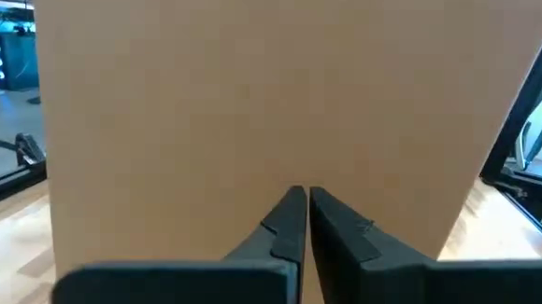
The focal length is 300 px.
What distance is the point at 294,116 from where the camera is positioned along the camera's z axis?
13.8 cm

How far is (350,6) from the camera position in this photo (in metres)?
0.122

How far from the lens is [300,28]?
0.126 m

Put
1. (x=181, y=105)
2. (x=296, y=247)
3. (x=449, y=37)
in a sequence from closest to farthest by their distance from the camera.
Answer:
(x=296, y=247) → (x=449, y=37) → (x=181, y=105)

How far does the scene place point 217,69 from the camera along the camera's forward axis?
0.455 ft

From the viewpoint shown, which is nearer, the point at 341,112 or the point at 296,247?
the point at 296,247

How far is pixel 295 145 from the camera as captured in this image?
0.142 meters

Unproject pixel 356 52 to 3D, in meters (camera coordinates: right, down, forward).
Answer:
(0.036, -0.042, 0.127)

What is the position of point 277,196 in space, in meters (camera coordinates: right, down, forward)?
(0.003, 0.022, 0.152)

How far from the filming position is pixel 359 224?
0.242ft

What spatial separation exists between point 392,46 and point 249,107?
0.068 meters

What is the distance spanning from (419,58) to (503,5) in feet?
0.120

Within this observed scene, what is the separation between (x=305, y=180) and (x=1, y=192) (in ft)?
1.437

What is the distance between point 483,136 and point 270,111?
0.096 metres

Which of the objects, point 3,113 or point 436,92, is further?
point 3,113

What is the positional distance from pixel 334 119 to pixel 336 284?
81 millimetres

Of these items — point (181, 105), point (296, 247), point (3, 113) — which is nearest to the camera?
point (296, 247)

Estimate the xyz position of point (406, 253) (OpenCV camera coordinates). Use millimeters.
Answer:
(28, 21, 60)

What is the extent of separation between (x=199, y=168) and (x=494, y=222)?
49.5 centimetres

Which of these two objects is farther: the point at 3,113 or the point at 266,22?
the point at 3,113

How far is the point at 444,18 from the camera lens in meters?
0.119

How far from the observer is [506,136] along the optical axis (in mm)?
648

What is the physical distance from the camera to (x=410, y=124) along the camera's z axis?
133 mm
